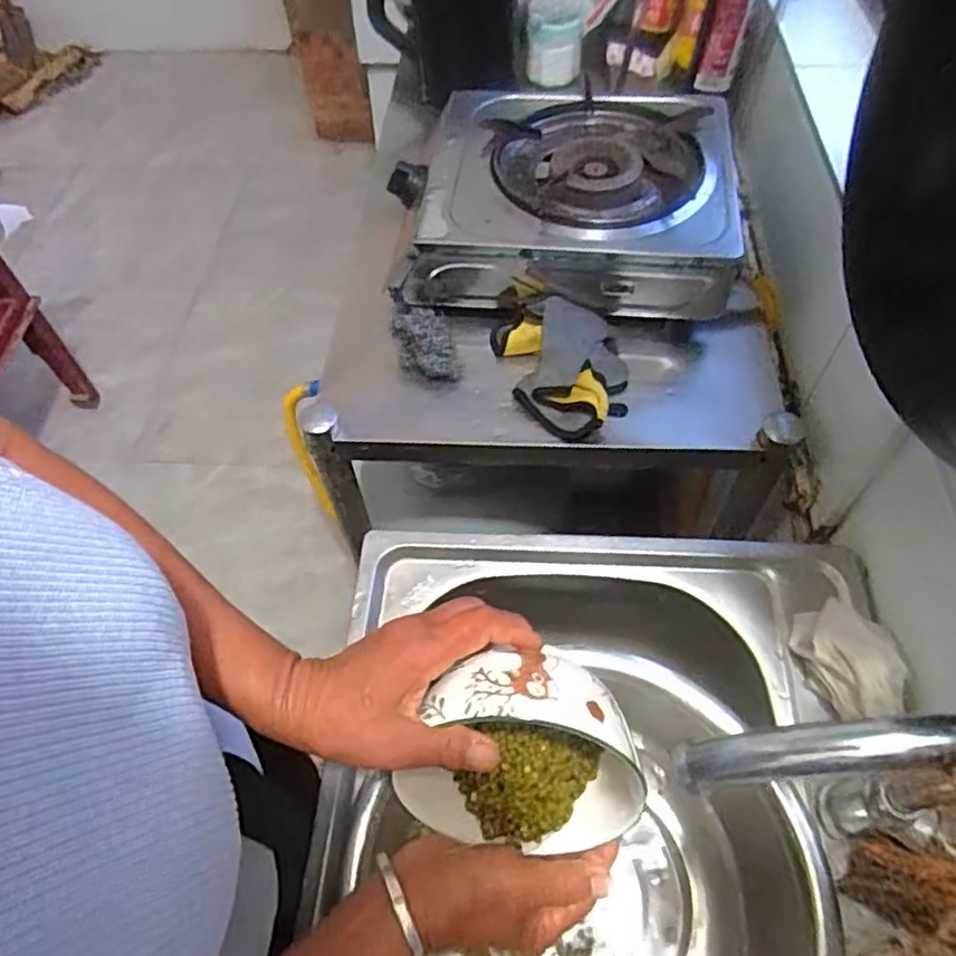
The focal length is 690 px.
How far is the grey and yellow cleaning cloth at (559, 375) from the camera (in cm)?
71.2
